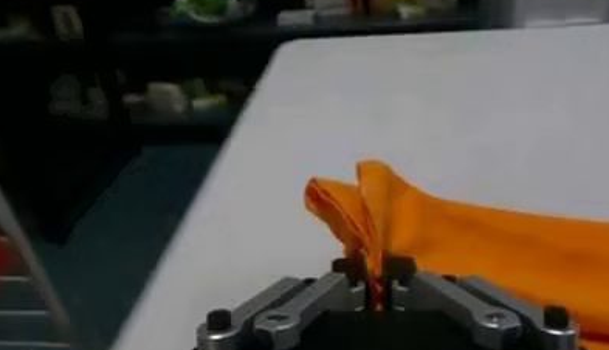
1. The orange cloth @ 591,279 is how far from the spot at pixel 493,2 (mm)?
approx. 1632 mm
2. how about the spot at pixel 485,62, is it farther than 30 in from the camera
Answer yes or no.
no
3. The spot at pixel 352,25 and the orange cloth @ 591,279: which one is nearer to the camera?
the orange cloth @ 591,279
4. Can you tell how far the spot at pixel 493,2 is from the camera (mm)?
approx. 1679 mm
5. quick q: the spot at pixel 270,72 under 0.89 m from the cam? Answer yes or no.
yes
